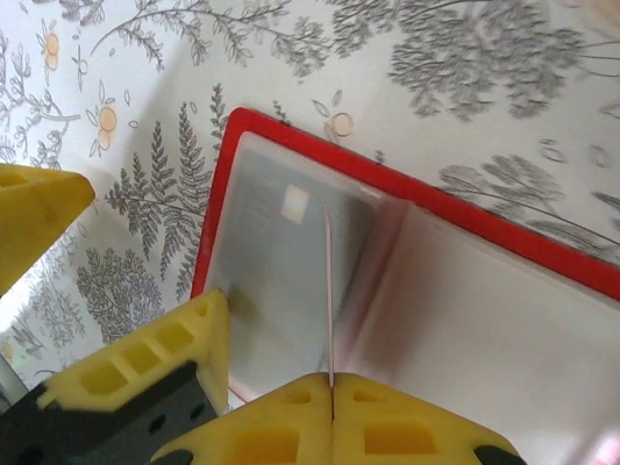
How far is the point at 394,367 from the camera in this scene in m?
0.143

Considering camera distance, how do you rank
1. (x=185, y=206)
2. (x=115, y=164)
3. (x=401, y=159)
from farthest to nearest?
(x=115, y=164), (x=185, y=206), (x=401, y=159)

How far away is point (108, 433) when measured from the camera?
0.113 meters

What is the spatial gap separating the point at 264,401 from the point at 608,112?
0.100m

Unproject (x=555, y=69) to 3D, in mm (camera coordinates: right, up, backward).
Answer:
(60, 40, -107)

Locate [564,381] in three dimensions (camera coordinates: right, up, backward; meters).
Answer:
(0.067, -0.039, -0.116)

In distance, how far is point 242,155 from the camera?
0.156m

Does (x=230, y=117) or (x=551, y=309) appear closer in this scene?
(x=551, y=309)

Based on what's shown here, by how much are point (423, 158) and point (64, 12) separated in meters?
0.196

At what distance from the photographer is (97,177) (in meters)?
0.223

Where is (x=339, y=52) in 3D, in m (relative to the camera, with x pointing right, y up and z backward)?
(0.009, 0.056, -0.140)

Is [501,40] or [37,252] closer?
[501,40]

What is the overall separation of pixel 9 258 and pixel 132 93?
8.8 cm

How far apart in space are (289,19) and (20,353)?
0.909 ft

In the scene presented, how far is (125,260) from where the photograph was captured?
0.719 ft

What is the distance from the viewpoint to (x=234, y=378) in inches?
7.20

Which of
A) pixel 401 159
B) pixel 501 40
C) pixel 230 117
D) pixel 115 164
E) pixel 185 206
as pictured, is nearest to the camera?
pixel 501 40

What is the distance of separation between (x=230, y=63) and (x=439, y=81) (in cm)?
7.9

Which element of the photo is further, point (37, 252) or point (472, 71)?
point (37, 252)

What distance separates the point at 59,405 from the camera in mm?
116

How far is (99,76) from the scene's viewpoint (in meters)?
0.211

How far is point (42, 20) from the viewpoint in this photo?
23.2cm

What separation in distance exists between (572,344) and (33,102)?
273mm
